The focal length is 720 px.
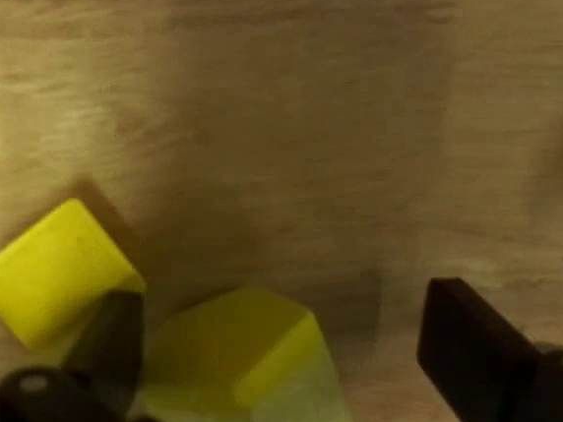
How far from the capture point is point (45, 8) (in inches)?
5.82

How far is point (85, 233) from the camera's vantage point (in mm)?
152

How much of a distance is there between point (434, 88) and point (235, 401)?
8.3 cm

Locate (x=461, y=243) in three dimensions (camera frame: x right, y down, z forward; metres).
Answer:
(0.041, 0.008, 0.179)

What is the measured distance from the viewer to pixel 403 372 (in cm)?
18.6

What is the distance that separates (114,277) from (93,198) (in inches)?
0.77

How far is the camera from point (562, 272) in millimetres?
186

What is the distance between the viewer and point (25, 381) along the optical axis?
0.115 meters

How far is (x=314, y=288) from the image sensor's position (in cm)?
17.6

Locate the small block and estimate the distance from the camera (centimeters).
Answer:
(56, 277), 14.9 centimeters

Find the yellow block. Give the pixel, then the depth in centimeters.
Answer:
(245, 372), 13.4 centimeters

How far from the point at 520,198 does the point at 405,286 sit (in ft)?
0.107

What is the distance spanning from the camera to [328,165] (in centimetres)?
16.8

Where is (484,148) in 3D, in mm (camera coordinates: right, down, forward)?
(45, -14, 174)

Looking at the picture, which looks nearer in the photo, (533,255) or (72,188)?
(72,188)

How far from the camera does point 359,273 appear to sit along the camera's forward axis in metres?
0.177

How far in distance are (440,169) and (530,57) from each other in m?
0.029

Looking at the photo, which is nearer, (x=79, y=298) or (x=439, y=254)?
(x=79, y=298)
